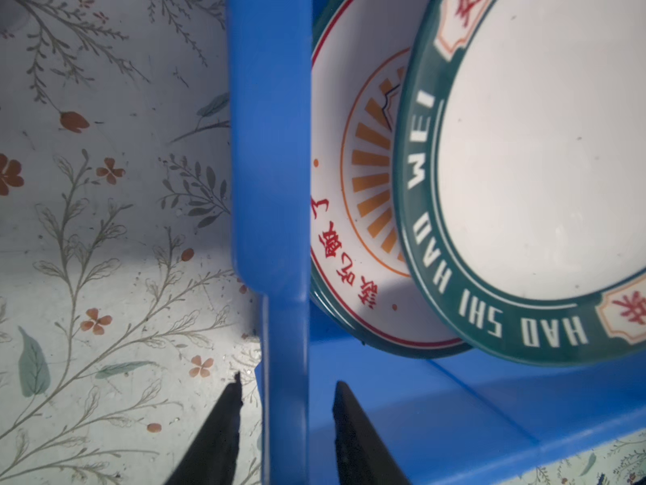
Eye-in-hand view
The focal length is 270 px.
From the viewpoint of this photo, the green lettered plate seen at (533,179) is 113 mm away.
From the look of it, the blue plastic bin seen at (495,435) is 115 mm from the camera.
Compared with the fingertips, the green lettered plate seen at (533,179) sits off to the side by 105 mm right.
Relative to where the jaws point in the wrist view, the green lettered plate seen at (533,179) is 59 mm up.
Relative to where the gripper currently aims, the blue plastic bin lies 90 mm right and 32 mm down.
